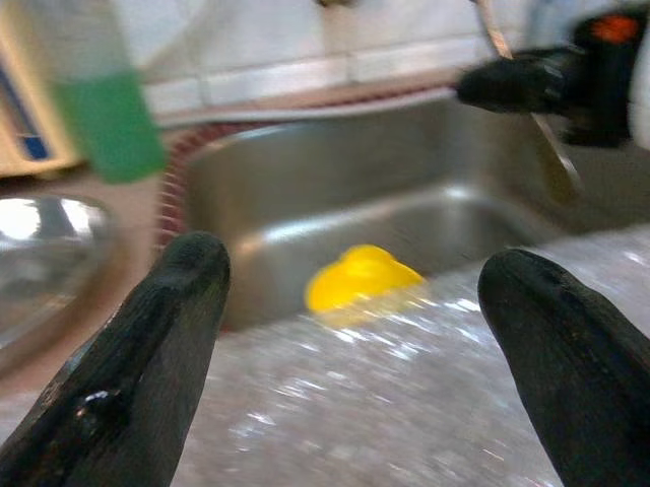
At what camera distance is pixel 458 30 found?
1.780 ft

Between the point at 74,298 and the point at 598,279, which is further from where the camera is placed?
the point at 74,298

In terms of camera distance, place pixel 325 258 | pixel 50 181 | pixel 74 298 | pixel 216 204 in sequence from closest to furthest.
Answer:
pixel 74 298 < pixel 50 181 < pixel 216 204 < pixel 325 258

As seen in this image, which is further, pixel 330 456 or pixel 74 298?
pixel 74 298

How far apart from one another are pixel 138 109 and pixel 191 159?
0.08 meters

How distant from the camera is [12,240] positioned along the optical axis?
0.820 feet

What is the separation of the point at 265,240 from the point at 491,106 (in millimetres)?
313

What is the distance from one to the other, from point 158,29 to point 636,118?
17.65 inches

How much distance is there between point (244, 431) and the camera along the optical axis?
132 mm

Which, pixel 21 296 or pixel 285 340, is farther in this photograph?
pixel 21 296

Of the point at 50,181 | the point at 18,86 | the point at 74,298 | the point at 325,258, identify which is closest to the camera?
the point at 74,298

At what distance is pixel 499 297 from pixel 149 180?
0.32 metres

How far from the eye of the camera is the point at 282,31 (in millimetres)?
479

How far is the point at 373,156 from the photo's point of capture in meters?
0.50

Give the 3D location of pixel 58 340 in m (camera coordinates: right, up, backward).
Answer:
(-0.128, -0.045, -0.191)

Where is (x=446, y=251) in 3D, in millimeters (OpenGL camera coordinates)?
(139, -8, -480)

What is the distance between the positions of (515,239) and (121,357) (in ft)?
1.61

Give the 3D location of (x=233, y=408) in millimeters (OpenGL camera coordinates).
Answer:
(-33, -56, -139)

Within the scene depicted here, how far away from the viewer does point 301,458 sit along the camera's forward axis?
12.4 centimetres

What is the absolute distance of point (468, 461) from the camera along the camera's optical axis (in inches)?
4.67

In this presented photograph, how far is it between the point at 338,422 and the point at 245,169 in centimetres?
36.2

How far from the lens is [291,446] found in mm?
127

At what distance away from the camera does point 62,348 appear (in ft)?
0.61
